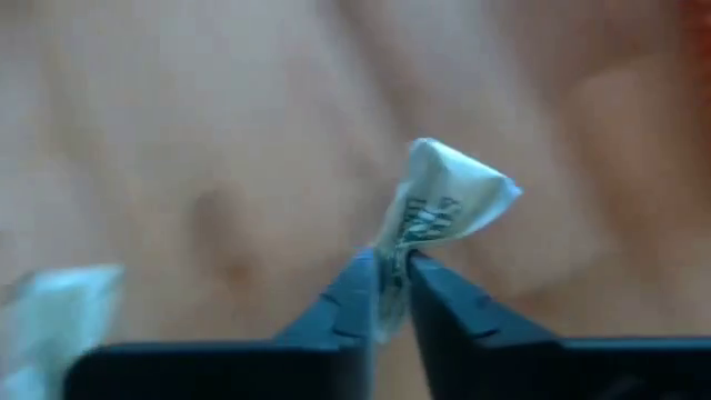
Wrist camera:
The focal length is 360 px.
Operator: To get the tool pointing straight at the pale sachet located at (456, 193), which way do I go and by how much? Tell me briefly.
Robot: Correction is 1.6 cm to the right and 2.3 cm up.
